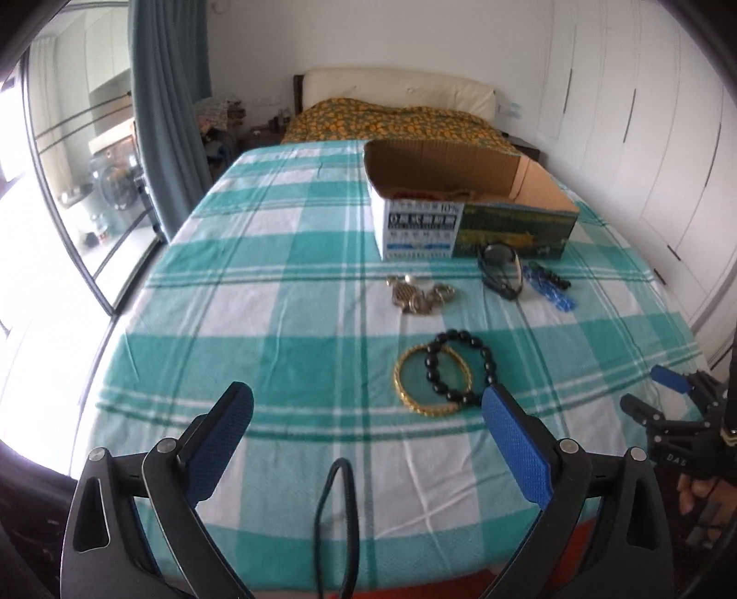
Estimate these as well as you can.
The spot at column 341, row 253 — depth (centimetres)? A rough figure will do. Roughly 34 centimetres from the viewpoint.
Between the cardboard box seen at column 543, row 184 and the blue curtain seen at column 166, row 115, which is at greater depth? It would be the blue curtain.
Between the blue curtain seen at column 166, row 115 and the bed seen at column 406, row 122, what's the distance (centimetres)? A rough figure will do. About 164 centimetres, straight-line.
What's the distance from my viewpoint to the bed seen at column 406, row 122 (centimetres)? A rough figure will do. 179 centimetres.
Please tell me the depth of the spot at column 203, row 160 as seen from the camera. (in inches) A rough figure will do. Roughly 60 inches from the viewpoint.
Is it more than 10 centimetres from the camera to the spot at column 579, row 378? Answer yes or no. yes
